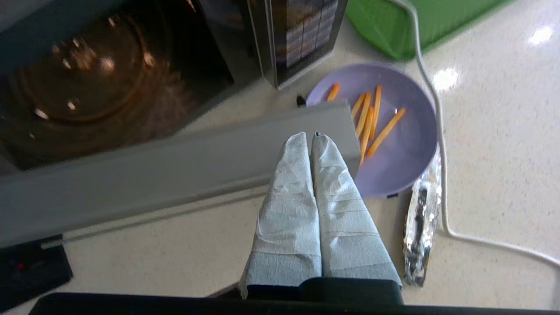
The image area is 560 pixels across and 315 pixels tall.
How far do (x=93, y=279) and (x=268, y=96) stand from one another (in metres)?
0.36

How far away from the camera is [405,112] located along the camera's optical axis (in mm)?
411

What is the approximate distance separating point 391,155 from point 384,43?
6.39 inches

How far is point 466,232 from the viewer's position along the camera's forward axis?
15.77 inches

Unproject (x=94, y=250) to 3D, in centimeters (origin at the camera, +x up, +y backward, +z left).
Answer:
(-13.1, -39.3, 26.3)

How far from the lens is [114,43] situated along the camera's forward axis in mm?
366

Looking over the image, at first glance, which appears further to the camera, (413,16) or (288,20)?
(413,16)

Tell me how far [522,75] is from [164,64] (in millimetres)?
516

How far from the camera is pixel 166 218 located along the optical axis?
396mm

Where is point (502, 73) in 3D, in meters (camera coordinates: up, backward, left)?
(0.126, -0.420, -0.332)

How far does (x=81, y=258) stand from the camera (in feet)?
1.29

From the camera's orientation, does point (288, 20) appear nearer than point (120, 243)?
Yes

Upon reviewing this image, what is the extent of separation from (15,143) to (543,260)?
28.36 inches

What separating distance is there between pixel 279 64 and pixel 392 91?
0.595 ft

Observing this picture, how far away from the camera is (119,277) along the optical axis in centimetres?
39.1

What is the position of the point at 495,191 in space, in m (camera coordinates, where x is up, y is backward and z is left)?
(-0.048, -0.406, -0.310)

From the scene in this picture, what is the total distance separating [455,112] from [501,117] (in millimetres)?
68

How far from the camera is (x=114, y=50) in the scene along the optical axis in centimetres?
36.7

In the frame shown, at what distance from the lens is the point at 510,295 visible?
38.8 cm

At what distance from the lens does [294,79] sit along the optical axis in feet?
1.32
